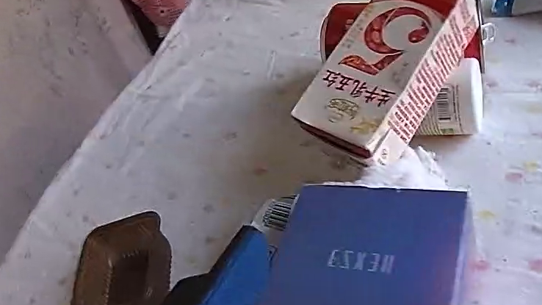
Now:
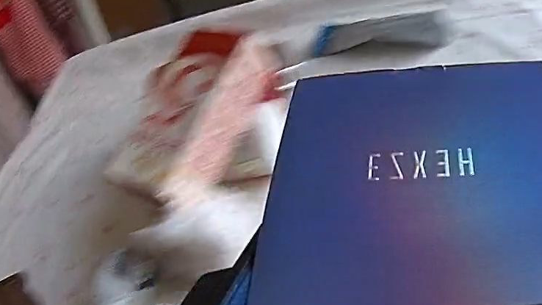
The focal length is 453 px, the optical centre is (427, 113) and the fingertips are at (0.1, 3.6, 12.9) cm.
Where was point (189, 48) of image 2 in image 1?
out of view
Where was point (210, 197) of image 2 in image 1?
[408, 153]
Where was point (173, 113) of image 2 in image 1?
[378, 59]
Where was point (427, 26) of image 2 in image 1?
out of view
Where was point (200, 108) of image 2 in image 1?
[415, 57]
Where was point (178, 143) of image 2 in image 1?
[385, 93]
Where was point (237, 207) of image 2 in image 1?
[429, 166]
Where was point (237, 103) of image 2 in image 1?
[447, 57]
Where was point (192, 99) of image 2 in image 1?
[401, 47]
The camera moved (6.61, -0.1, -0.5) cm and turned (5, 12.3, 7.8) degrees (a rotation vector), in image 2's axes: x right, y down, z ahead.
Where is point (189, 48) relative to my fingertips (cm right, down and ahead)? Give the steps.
Match in image 1: out of view, so can't triangulate
Depth ≈ 25.1 cm
Right of the camera ≈ -14.8 cm
Down from the camera ≈ -4.1 cm
Offset = (right, down, depth) - fingertips = (-14.8, -4.1, 25.1) - (0.1, 3.6, 12.9) = (-14.9, -7.7, 12.2) cm
If I closed now, would that point be between the fingertips? no
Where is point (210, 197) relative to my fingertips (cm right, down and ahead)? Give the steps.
Match in image 1: (408, 153)
Lens distortion: too large to triangulate
Depth ≈ 22.5 cm
Right of the camera ≈ -11.9 cm
Down from the camera ≈ 4.6 cm
Offset = (right, down, depth) - fingertips = (-11.9, 4.6, 22.5) - (0.1, 3.6, 12.9) = (-12.0, 1.0, 9.6) cm
If I closed now, would that point be between the fingertips? no
